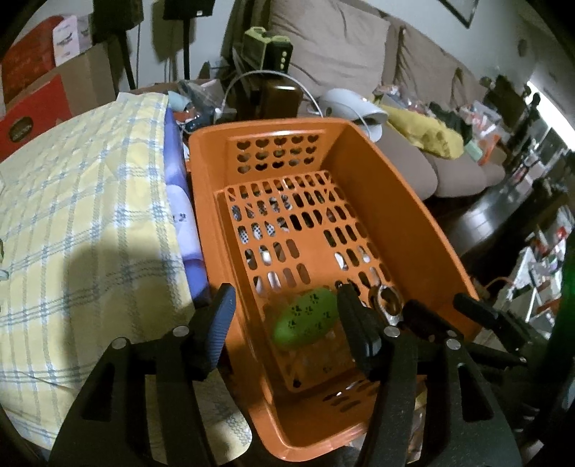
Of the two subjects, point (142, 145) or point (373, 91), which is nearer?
point (142, 145)

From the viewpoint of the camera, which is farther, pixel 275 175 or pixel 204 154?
pixel 275 175

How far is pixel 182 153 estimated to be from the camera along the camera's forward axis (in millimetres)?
213

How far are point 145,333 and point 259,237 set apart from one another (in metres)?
0.181

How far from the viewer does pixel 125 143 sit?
16.0 centimetres

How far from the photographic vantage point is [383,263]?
0.865 feet

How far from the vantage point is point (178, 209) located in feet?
0.508

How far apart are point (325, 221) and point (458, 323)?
210 mm

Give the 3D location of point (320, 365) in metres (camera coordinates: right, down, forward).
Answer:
(0.035, 0.133, 0.188)

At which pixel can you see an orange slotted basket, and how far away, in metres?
(395, 187), 0.247 metres

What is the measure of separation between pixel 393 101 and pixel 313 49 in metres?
0.359

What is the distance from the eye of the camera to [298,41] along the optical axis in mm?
530

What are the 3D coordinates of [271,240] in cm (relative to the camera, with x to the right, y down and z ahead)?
(-1.6, 1.1, 25.6)

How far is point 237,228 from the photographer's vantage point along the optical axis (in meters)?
0.259

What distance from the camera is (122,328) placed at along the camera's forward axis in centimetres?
8.4

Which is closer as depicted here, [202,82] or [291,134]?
[291,134]

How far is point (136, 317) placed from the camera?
0.294ft

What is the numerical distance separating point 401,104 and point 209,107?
68.3cm

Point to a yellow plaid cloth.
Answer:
[90,216]
